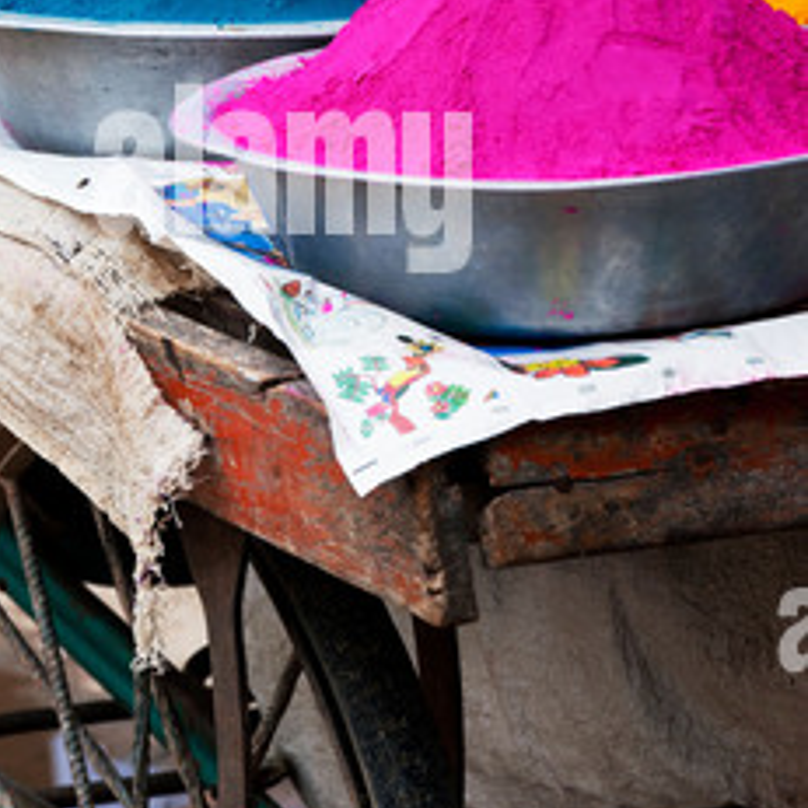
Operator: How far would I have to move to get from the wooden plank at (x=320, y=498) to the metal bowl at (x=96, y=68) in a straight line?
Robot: 0.44 m
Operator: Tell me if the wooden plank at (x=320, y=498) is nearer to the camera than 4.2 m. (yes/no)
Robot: Yes
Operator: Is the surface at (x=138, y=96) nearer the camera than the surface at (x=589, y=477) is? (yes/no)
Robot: No
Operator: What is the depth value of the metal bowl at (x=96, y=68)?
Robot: 2.65 m
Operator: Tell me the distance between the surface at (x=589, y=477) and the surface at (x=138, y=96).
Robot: 0.56 m
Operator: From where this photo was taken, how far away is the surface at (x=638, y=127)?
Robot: 2.32 m
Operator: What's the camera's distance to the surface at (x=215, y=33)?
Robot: 2.62 m
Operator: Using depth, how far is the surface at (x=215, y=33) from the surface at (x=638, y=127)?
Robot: 0.41 m
